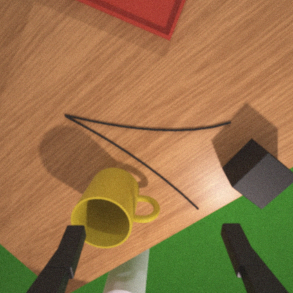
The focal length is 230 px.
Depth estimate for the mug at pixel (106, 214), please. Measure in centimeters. I'd say 39.0 centimeters.
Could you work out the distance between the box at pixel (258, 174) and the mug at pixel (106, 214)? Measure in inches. Roughly 9.7 inches.
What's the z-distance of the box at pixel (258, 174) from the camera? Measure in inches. Approximately 11.7 inches.
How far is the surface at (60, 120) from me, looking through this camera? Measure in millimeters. Close to 360 millimeters.
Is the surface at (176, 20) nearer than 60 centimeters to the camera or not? yes
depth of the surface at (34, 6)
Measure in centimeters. Maybe 30.9 centimeters.
